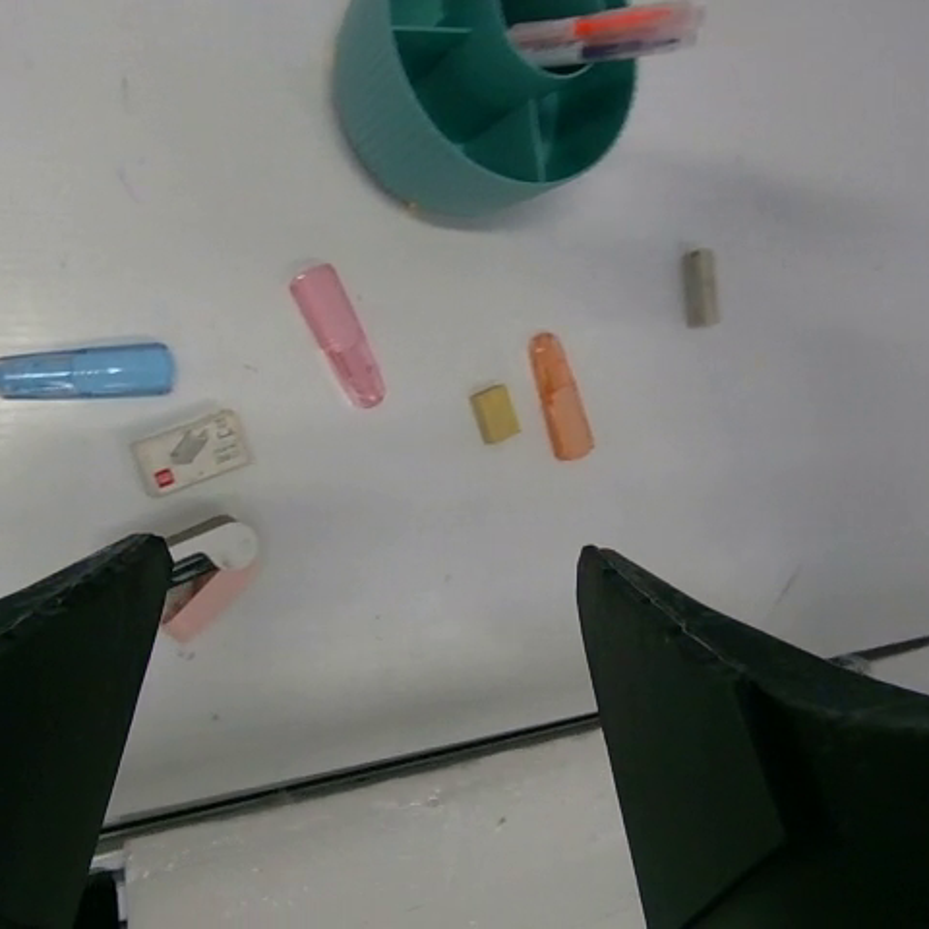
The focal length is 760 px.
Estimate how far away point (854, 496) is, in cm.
64.6
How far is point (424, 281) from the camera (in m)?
0.463
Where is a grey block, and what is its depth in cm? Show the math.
Position in the image: (701, 287)
Edge pixels: (696, 247), (703, 327)
Size in pixels = √((703 − 696)² + (327 − 247)²) = 80 px
True size ≈ 5.6 cm
Distance = focal length × true size / size in pixels = 760 × 5.6 / 80 = 53.2 cm
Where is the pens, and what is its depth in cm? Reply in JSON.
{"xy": [612, 29], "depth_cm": 34.6}
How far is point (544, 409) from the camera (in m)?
0.502
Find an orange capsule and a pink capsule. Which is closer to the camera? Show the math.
Orange capsule: at (560, 393), depth ≈ 50.0 cm
Pink capsule: at (337, 335), depth ≈ 43.2 cm
Comparison: 43.2 < 50.0
Answer: pink capsule
